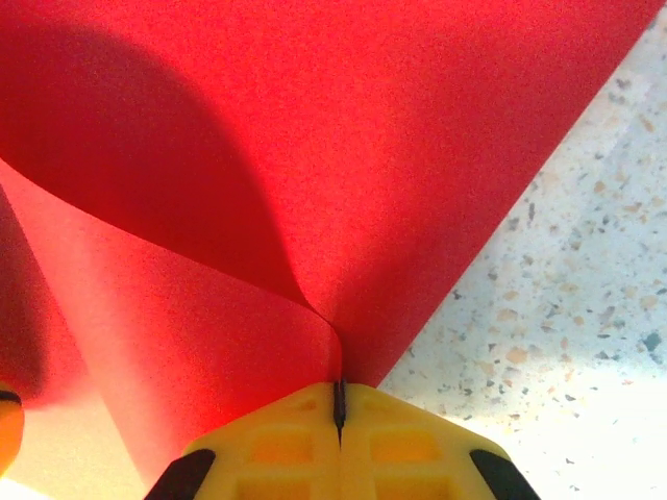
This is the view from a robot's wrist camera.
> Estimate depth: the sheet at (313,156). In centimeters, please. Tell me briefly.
About 7.8 cm from the camera.
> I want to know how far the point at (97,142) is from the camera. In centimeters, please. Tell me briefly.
8.0 cm or so.
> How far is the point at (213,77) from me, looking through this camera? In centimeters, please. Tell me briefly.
Close to 7.5 cm.
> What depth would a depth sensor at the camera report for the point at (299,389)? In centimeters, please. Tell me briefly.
9.3 cm from the camera.
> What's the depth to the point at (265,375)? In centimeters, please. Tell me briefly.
9.2 cm, roughly.
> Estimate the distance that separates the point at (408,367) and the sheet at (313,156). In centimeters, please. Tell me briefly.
5.1 cm
